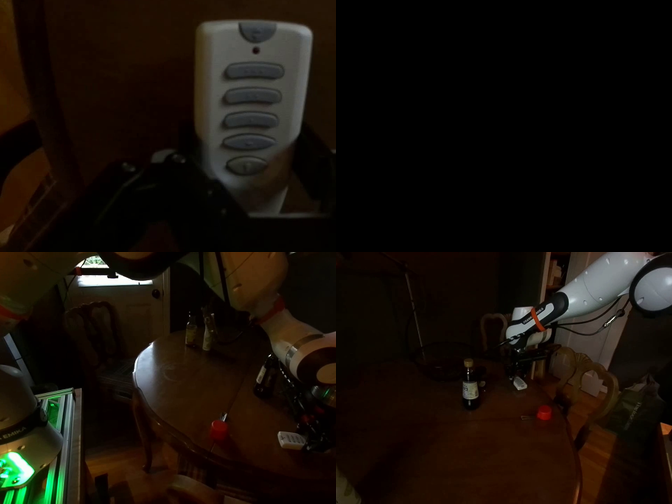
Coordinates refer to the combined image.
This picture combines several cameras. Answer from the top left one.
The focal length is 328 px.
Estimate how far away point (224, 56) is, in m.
0.136
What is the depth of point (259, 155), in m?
0.149
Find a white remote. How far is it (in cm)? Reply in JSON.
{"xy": [254, 81], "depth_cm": 13.9}
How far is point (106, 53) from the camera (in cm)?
16.9
